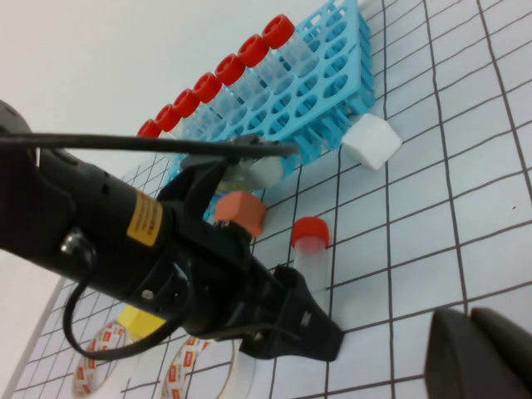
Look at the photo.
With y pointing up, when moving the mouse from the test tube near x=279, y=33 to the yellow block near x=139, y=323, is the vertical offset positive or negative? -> negative
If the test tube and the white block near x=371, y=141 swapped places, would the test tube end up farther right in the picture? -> yes
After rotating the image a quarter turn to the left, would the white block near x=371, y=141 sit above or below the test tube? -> above
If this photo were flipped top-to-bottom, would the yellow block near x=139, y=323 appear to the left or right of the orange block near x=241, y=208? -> left
